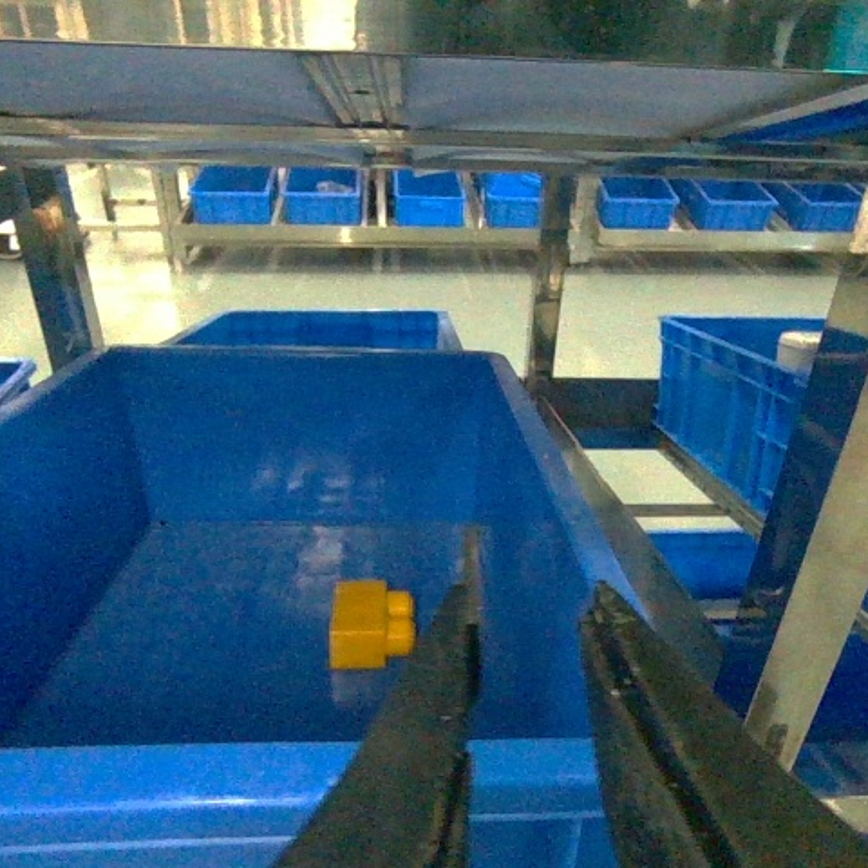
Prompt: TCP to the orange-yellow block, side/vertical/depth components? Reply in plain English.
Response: Shift 68 mm to the left, 282 mm down and 294 mm forward.

